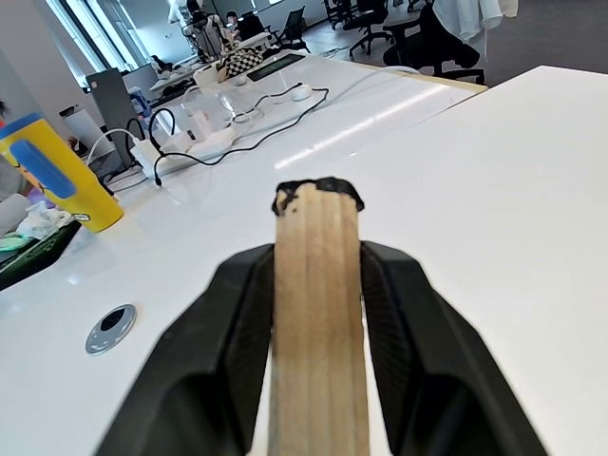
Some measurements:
The range from the camera to the spot at pixel column 89, row 171 is 52.4 centimetres.
In the real scene, the spot at pixel column 70, row 292 and the spot at pixel column 93, row 273 are separated by 3.7 centimetres, point to point.
Looking through the camera, the spot at pixel column 70, row 292 is about 41.1 centimetres away.
Going straight from the spot at pixel column 457, row 221 to the spot at pixel column 93, row 247 covers 56.6 centimetres.
